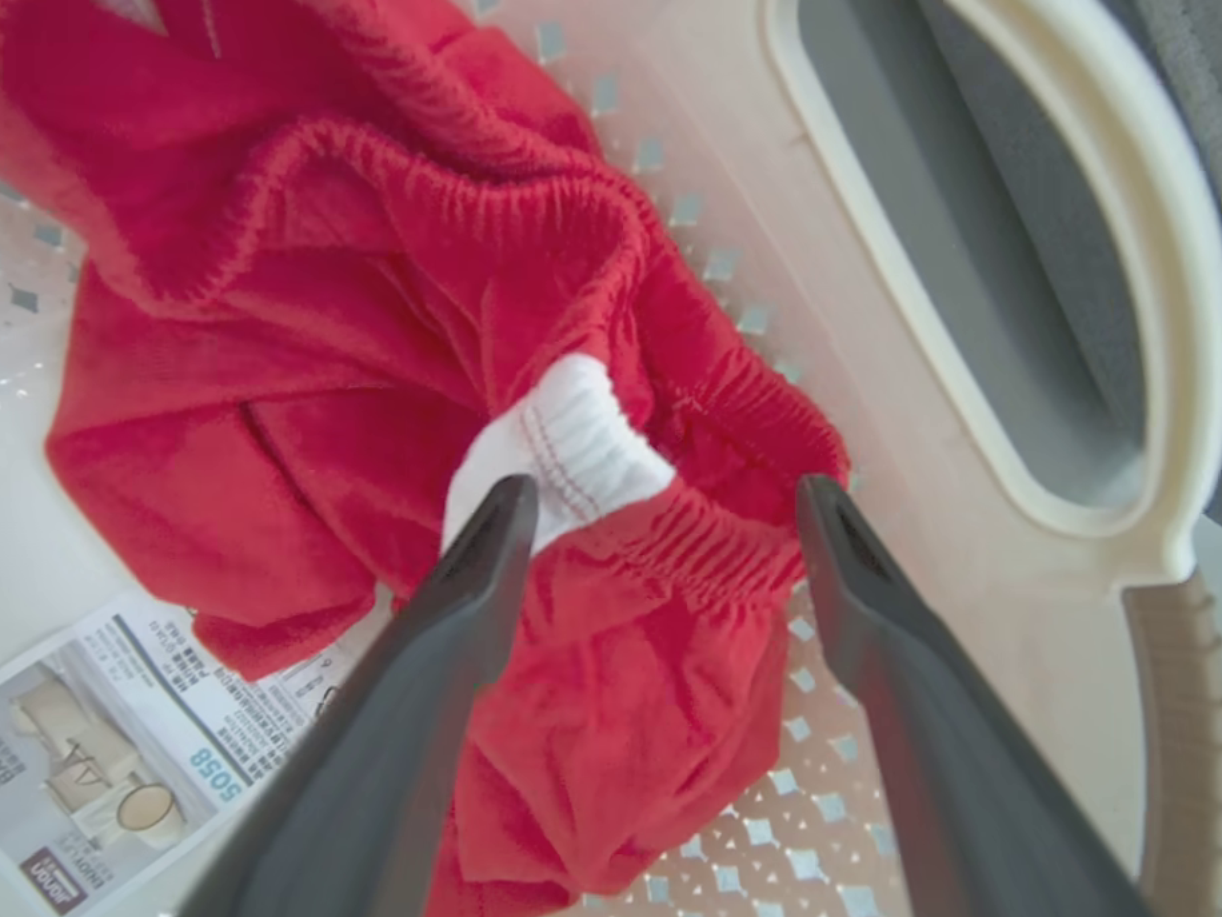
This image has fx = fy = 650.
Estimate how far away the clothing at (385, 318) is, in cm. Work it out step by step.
Actual span ~ 11.7 cm
Edges: (103, 536), (602, 152)
Span in pixels = sqrt((602 - 103)**2 + (536 - 152)**2) = 630 px
Distance from the camera = focal length * actual span / span in pixels = 650 * 11.7 / 630 = 12.1 cm
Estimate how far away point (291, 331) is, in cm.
13.1
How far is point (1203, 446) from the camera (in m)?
0.08
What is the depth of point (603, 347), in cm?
9.5
